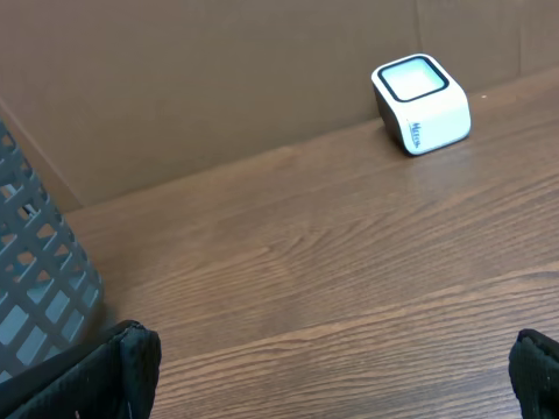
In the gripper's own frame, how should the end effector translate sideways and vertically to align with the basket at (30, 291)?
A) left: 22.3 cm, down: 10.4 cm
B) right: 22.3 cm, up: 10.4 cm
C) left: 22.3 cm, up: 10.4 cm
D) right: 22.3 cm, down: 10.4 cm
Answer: A) left: 22.3 cm, down: 10.4 cm
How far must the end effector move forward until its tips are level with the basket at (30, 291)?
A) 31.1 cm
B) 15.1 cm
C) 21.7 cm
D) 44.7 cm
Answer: B) 15.1 cm
